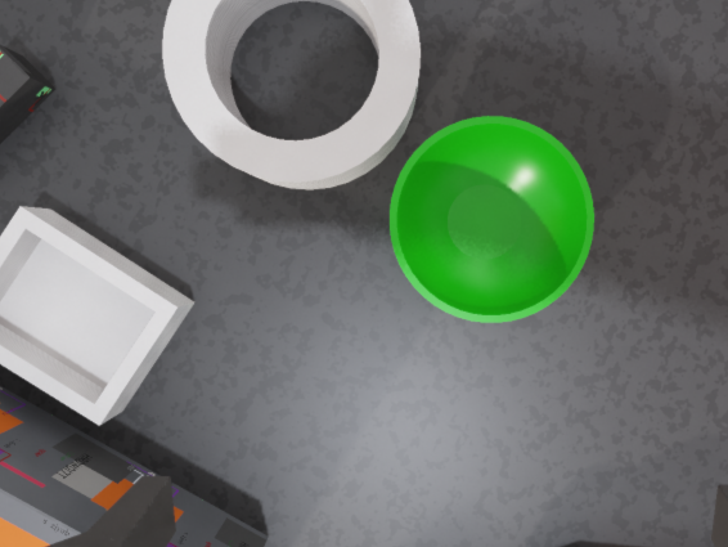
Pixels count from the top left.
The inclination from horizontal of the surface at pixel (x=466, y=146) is 51°.
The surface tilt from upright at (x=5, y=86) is 89°.
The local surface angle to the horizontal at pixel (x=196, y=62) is 0°.
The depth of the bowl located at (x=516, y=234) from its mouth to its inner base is 31 mm.
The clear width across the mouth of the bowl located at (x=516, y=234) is 90 mm.
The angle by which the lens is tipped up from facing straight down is 4°.
